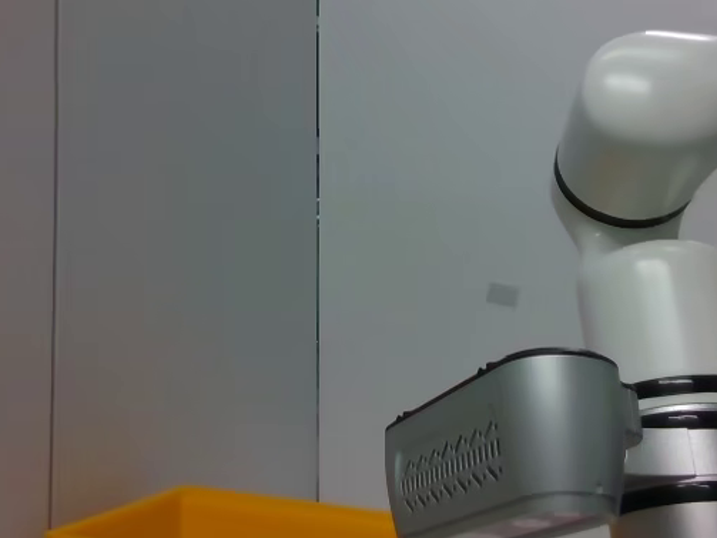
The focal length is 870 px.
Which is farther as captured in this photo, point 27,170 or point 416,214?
point 416,214

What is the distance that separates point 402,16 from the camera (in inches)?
35.69

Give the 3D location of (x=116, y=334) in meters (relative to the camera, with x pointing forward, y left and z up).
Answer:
(0.625, 0.176, -0.048)

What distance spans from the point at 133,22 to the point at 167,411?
301 millimetres

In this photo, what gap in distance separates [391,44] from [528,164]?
0.631 ft

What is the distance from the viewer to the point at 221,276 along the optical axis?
2.489 ft

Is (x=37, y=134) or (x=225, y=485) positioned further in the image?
(x=225, y=485)

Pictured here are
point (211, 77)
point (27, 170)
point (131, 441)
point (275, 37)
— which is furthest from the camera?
point (275, 37)

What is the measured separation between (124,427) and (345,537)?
0.591 feet

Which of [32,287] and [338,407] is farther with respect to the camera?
[338,407]

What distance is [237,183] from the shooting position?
0.79m

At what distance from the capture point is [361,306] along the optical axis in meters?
0.92

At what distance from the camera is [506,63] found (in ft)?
2.87

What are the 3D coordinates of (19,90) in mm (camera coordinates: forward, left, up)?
(534, 212, 111)

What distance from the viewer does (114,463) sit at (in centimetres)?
62.4

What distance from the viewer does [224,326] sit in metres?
0.76

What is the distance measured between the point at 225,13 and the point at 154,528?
1.436 feet

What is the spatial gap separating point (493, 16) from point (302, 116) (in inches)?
8.55

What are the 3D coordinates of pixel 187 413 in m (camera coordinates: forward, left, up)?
(0.711, 0.140, -0.118)

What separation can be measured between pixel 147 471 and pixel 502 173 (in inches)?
17.62

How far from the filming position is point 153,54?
2.180ft

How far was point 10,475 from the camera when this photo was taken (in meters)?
0.53

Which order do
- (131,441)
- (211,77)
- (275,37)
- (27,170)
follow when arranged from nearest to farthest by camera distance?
(27,170) < (131,441) < (211,77) < (275,37)
